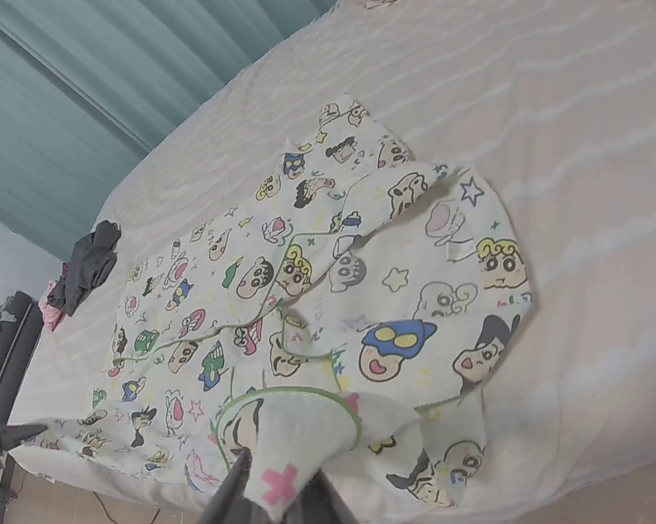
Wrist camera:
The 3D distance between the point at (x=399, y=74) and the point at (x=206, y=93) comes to 4.7 feet.
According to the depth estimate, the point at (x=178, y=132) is 4.1 feet from the camera.
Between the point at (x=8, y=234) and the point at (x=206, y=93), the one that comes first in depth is the point at (x=206, y=93).
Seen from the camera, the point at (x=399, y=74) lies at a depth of 1.5 feet.
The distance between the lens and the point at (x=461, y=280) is 0.7 feet.
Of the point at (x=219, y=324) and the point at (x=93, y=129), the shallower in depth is the point at (x=219, y=324).
